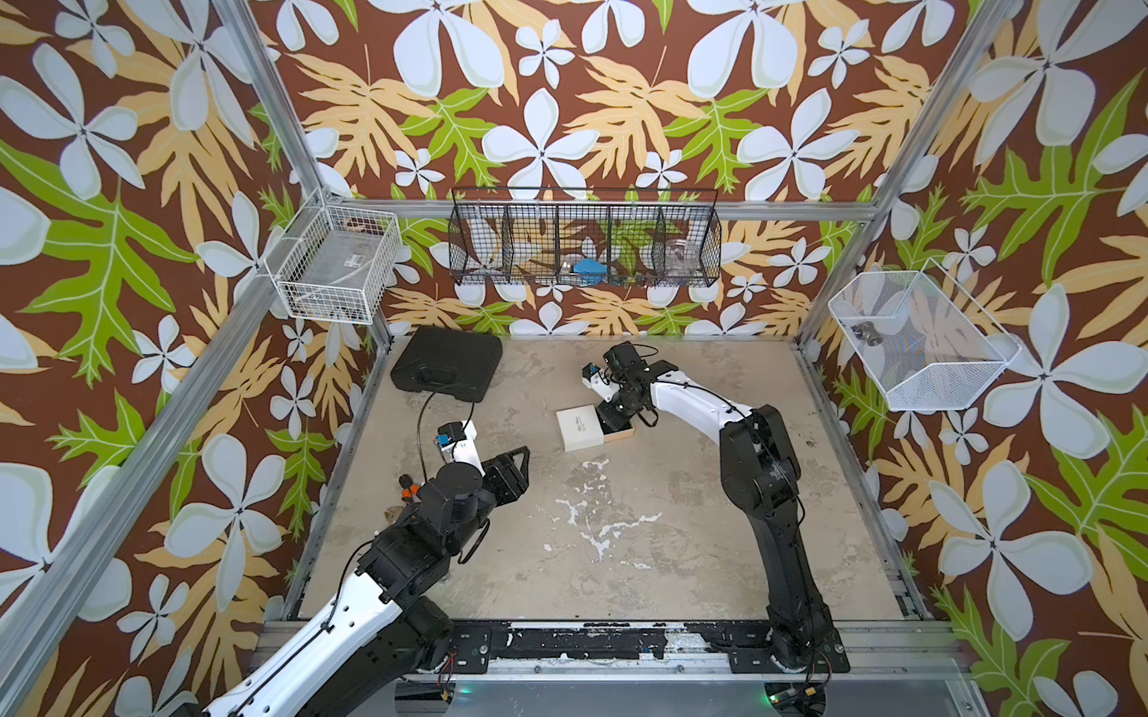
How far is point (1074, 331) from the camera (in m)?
0.578
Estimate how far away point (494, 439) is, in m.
1.025
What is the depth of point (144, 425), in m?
0.553
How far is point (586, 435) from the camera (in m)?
1.000
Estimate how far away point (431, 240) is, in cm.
102.7
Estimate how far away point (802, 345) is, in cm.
125.7
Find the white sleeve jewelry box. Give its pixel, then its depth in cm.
(580, 426), 100.7 cm
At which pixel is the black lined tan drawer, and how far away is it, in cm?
(625, 429), 100.8 cm
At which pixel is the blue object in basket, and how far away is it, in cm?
(591, 270), 95.6 cm
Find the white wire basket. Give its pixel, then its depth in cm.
(335, 261), 86.8 cm
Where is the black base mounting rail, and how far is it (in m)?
(747, 647), 0.757 m
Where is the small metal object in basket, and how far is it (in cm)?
(866, 331), 86.9 cm
